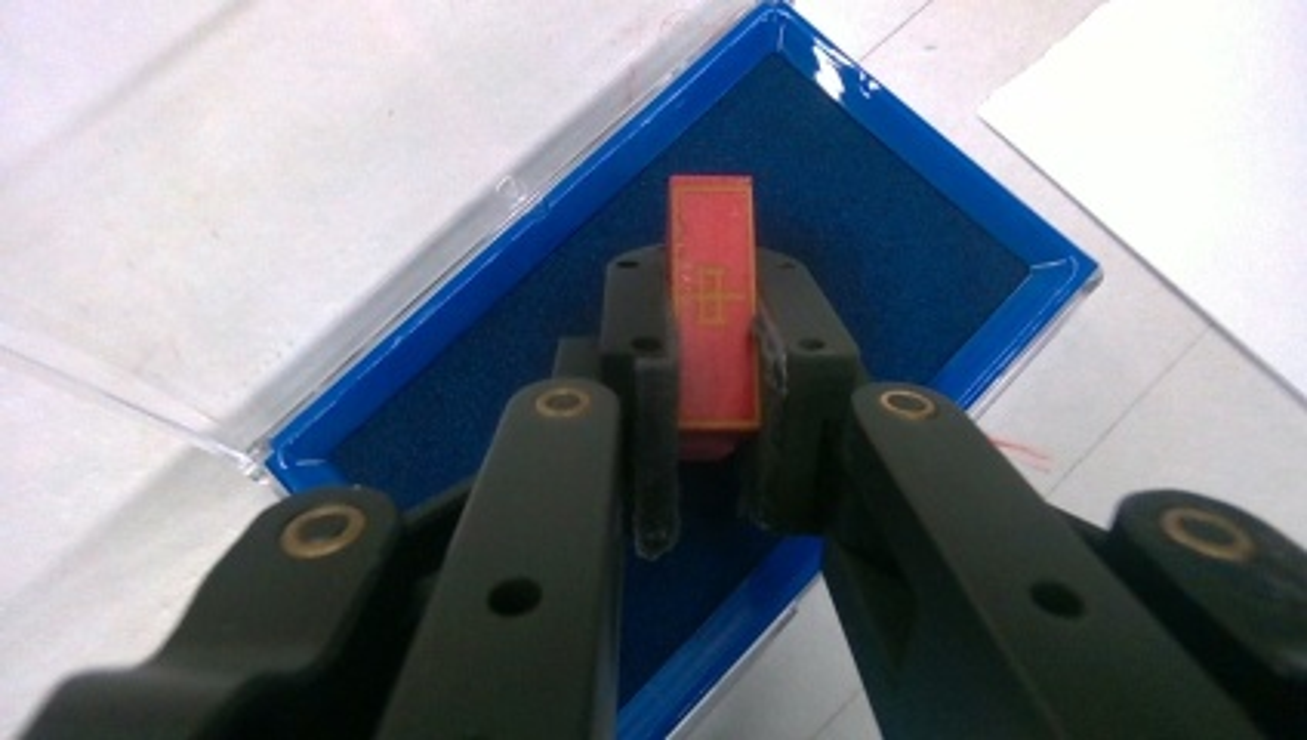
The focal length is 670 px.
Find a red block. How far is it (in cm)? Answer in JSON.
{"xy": [710, 201], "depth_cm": 10.0}
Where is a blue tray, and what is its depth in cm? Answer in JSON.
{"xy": [950, 275], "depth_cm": 12.3}
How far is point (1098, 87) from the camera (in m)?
0.15
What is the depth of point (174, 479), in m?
0.13
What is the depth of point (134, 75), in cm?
14.9
